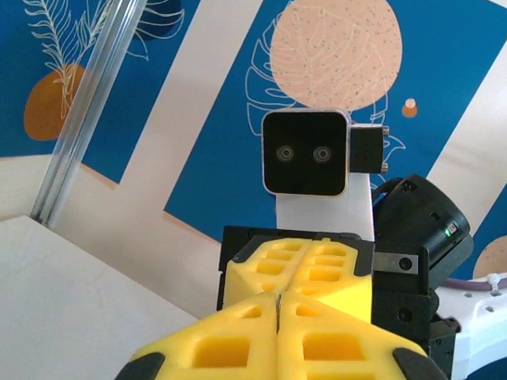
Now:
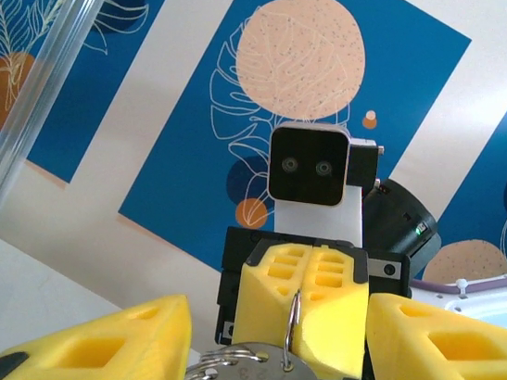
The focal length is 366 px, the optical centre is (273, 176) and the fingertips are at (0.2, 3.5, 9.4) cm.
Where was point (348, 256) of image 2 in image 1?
[351, 248]
